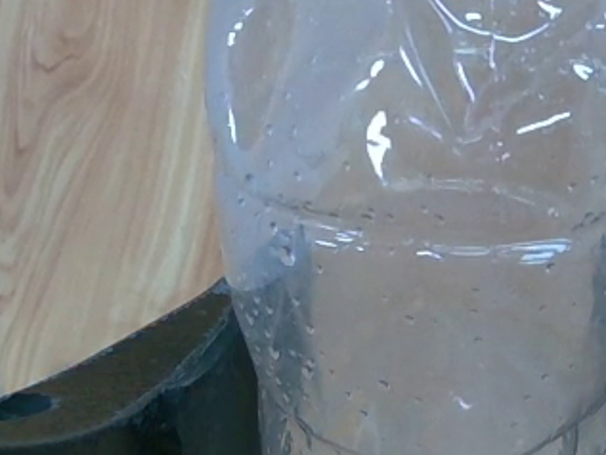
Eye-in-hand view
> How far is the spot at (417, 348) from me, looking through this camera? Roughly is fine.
9 centimeters
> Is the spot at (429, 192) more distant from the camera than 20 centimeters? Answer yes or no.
No
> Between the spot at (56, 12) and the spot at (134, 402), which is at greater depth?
The spot at (56, 12)
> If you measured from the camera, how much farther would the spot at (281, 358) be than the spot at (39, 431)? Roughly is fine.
3 centimeters
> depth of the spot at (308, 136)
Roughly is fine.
9 centimeters
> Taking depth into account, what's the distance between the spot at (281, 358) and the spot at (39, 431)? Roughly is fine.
4 centimeters
